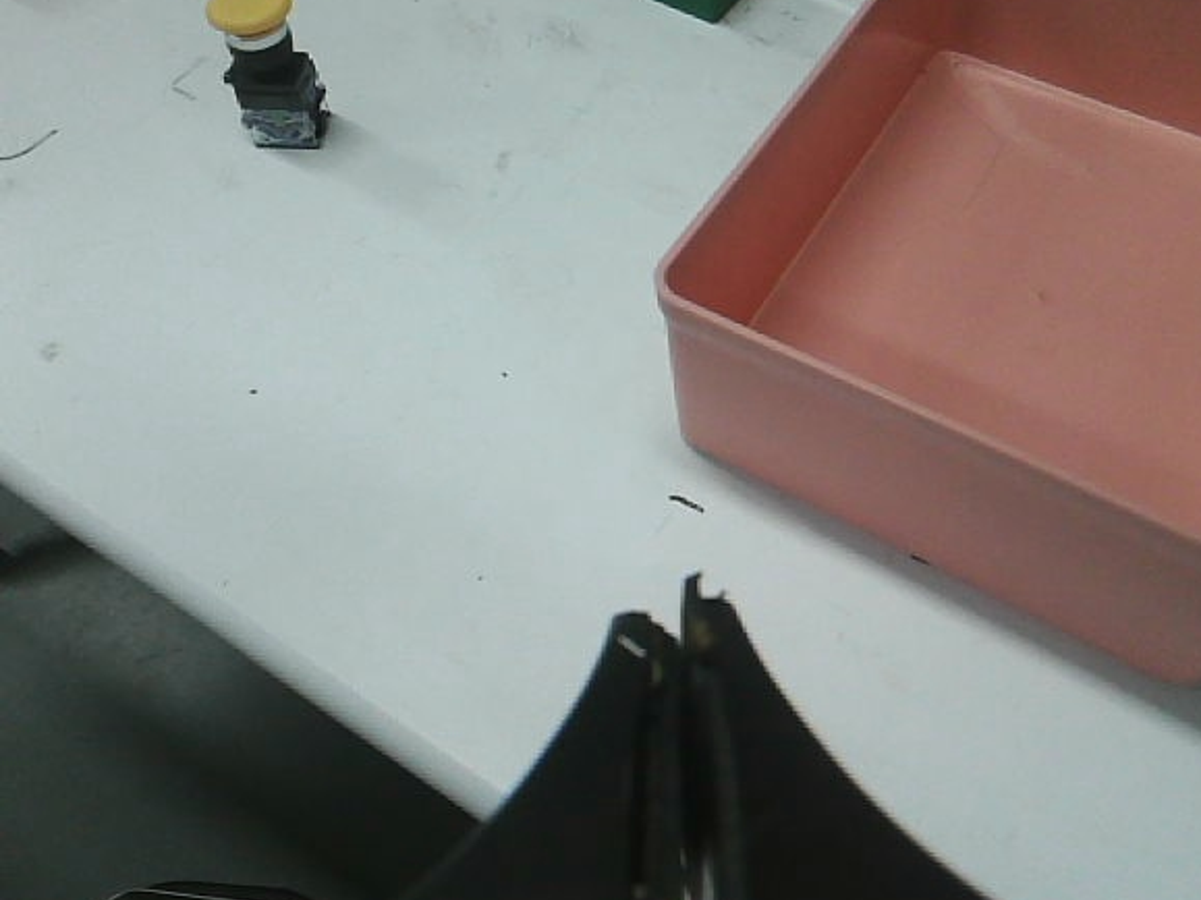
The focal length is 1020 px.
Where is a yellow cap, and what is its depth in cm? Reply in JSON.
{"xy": [252, 7], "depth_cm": 46.7}
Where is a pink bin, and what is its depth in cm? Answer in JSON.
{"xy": [998, 307], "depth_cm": 46.7}
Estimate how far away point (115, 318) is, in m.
0.46
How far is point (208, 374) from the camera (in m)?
0.45
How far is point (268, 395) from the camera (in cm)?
44.0
